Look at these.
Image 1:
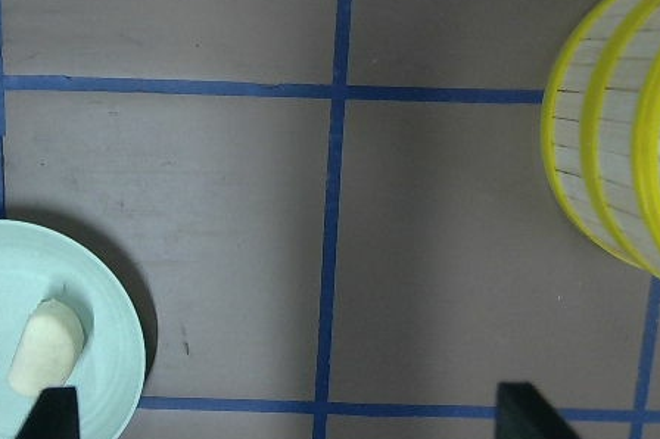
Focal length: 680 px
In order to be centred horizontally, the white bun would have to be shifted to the right.
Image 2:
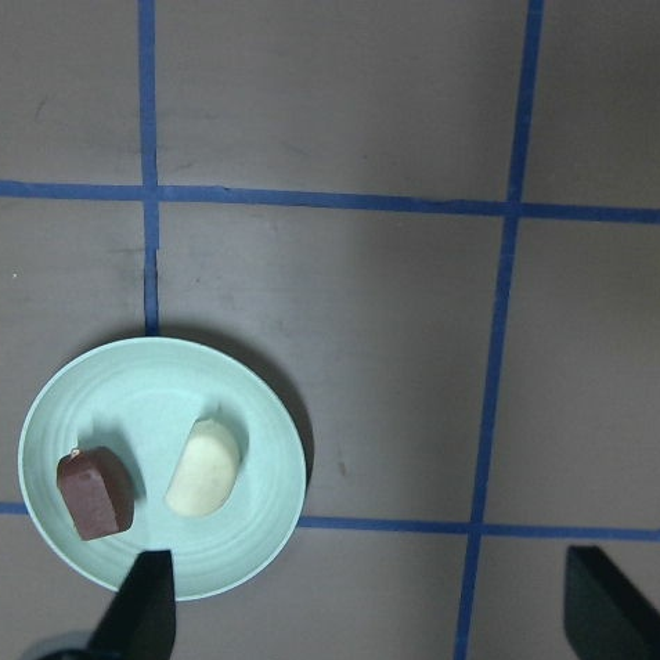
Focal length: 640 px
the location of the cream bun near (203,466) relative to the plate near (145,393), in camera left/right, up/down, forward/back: 4.6 cm to the right, 4.6 cm down and 2.8 cm back
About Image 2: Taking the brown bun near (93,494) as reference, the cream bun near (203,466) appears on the right side in the photo.
